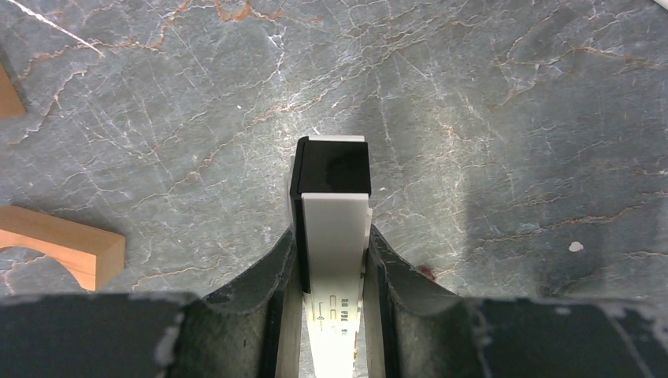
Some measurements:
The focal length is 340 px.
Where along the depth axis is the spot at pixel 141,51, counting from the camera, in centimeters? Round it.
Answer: That's 17 cm.
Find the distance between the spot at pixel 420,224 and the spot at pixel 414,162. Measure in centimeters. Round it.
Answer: roughly 4 cm
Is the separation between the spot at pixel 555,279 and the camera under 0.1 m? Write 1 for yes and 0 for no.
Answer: 0
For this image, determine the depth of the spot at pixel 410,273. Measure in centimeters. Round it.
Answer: Estimated at 9 cm.
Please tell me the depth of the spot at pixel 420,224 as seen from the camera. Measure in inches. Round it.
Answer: Approximately 7 in.
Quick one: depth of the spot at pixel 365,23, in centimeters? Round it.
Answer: Roughly 16 cm.
